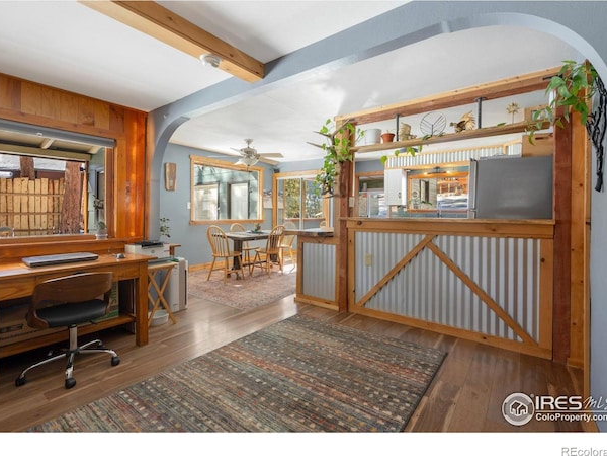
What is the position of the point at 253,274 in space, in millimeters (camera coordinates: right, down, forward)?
(-942, 867, 5762)

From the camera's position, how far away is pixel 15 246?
8.73 feet

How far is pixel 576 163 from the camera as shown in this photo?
2.33m

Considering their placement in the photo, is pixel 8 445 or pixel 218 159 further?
pixel 218 159

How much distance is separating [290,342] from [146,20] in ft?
8.36

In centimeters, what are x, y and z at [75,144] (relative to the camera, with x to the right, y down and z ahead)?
(-238, -87, 318)

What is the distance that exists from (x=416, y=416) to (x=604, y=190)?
59.8 inches

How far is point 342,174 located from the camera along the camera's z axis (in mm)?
3613

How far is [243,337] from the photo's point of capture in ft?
9.28

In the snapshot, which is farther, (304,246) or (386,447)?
(304,246)

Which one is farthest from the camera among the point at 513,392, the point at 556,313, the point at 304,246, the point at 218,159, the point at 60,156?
the point at 218,159

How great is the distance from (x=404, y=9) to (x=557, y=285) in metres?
2.33

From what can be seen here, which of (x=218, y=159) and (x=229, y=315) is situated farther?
(x=218, y=159)

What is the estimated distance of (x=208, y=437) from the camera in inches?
61.4

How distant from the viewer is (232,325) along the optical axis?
3.15m

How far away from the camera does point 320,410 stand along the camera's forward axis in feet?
5.82

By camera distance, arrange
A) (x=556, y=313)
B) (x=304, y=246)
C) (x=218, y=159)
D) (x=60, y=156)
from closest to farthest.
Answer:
1. (x=556, y=313)
2. (x=60, y=156)
3. (x=304, y=246)
4. (x=218, y=159)

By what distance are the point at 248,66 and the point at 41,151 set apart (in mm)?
2295

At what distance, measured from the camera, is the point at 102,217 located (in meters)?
3.39

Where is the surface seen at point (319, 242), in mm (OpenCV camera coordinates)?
(199, 187, 3887)

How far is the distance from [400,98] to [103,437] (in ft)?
12.2

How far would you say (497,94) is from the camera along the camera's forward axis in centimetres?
287

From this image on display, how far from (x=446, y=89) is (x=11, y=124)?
4.01 meters
